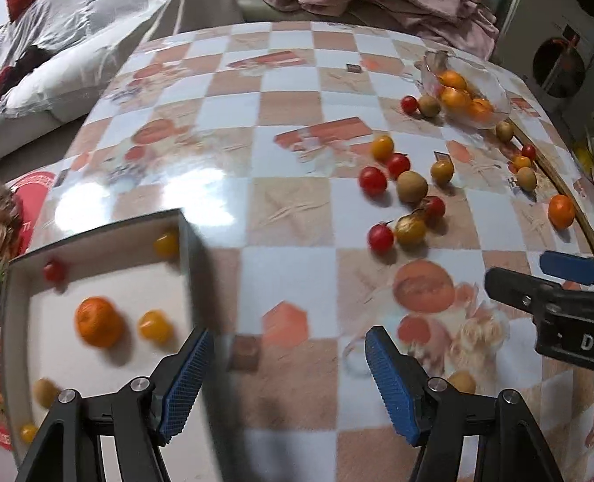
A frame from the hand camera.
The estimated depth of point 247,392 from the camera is 5.9 in.
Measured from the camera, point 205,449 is 5.0 in away.
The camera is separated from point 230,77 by 11.3 in.
